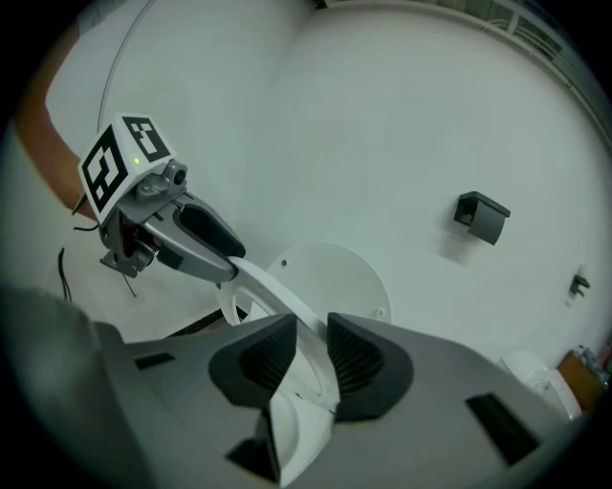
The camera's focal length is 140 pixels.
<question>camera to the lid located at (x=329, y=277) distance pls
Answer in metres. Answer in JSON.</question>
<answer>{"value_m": 0.318}</answer>
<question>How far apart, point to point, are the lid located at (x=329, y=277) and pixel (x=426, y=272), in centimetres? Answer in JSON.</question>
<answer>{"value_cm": 43.2}</answer>
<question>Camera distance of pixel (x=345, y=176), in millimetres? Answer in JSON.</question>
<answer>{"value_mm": 533}</answer>
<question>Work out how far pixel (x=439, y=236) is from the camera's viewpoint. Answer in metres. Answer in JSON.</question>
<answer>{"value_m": 0.425}</answer>
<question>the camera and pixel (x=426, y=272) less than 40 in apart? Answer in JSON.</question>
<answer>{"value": true}</answer>
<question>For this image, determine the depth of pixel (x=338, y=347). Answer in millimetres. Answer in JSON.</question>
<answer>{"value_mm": 89}</answer>
